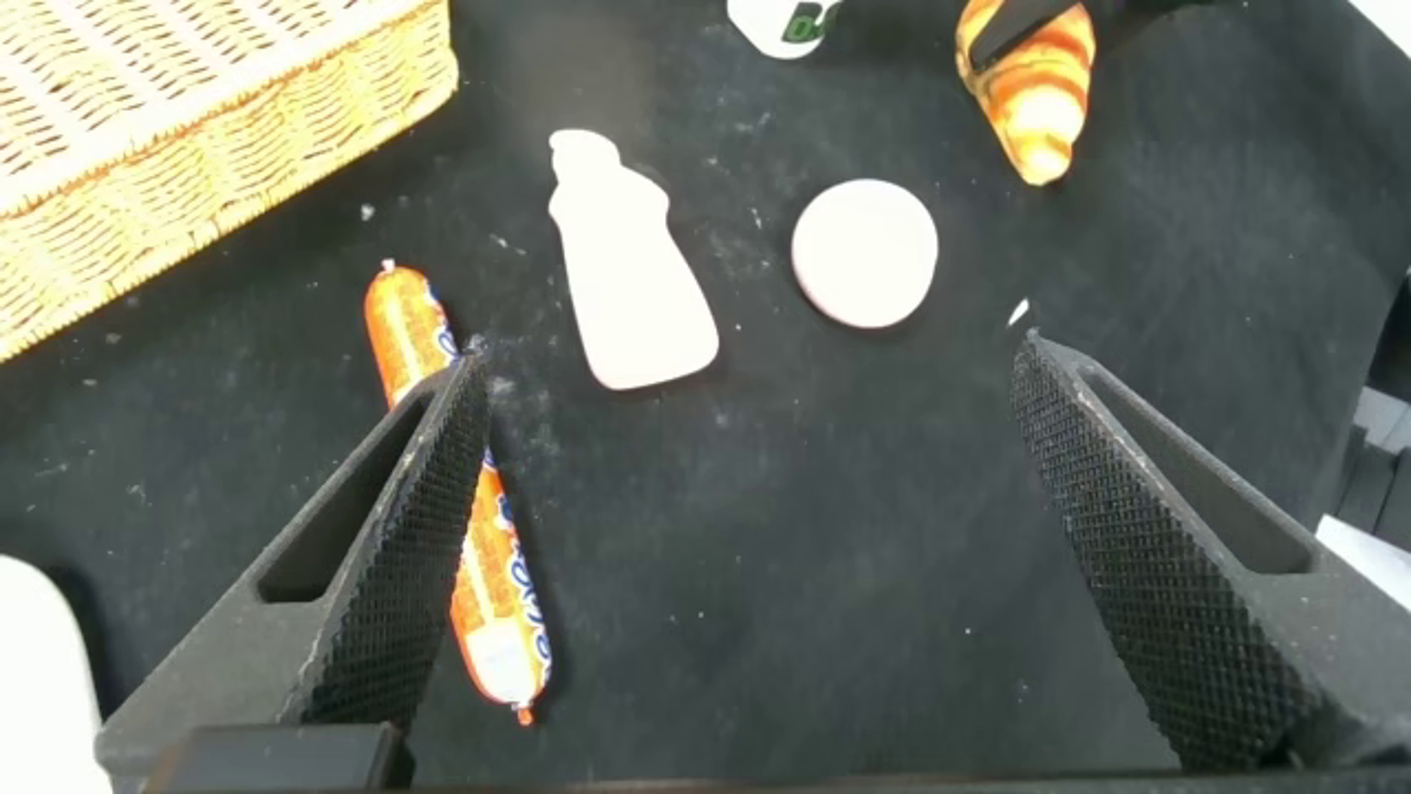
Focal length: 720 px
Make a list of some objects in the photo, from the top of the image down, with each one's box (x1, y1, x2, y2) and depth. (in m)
- wicker basket: [0, 0, 456, 360], 0.219 m
- croissant: [957, 0, 1096, 185], 0.392 m
- white bottle cutout: [549, 130, 719, 390], 0.288 m
- white rounded object: [791, 179, 939, 329], 0.323 m
- orange sausage package: [364, 260, 551, 726], 0.238 m

